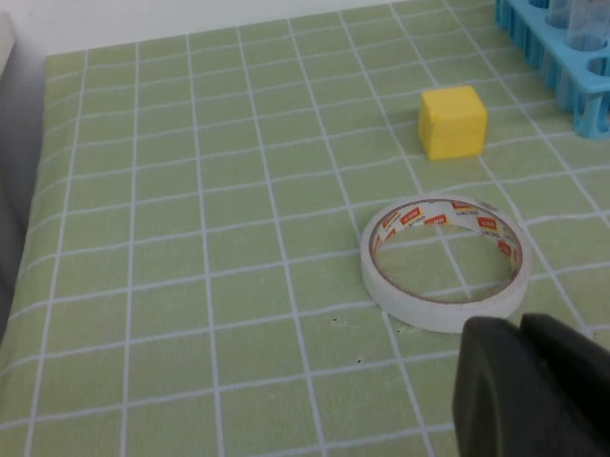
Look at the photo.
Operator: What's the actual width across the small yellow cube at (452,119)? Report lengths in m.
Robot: 0.047
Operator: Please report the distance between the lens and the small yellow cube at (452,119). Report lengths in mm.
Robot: 487
